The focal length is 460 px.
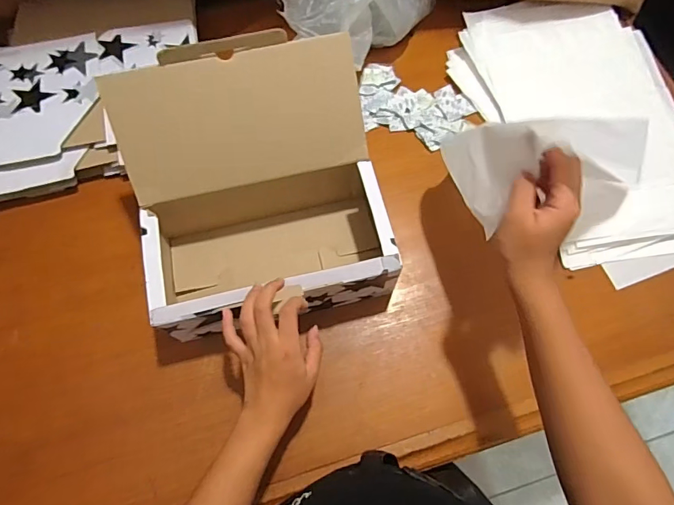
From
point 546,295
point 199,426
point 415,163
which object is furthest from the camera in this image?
point 415,163

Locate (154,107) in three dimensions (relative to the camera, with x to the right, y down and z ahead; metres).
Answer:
(-0.201, -0.160, 0.502)

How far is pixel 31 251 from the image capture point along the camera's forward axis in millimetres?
633

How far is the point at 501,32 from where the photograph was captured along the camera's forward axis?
73.5 centimetres

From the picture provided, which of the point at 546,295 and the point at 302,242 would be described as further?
the point at 302,242

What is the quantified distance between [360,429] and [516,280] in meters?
0.270

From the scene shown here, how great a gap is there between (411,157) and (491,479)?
0.906m

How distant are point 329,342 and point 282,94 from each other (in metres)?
0.303

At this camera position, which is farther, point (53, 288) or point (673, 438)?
point (673, 438)

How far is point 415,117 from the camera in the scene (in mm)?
691

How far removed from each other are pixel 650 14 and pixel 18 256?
2069mm

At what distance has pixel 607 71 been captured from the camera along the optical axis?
2.386 ft

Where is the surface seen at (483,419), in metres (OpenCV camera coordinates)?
(0.175, 0.200, 0.545)

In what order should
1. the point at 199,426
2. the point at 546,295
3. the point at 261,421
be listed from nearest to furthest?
the point at 546,295 < the point at 261,421 < the point at 199,426

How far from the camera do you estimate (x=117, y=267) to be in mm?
629

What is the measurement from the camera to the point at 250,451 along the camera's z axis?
42.5 centimetres

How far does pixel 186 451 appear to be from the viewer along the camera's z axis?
0.541m

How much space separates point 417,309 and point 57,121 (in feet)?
1.842

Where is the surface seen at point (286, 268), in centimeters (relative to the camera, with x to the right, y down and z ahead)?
(-6.7, 2.2, 60.8)

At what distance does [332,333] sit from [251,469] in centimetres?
19.8

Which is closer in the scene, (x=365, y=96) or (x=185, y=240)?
(x=185, y=240)

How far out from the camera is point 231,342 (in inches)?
18.86

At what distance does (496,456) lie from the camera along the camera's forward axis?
3.811 feet
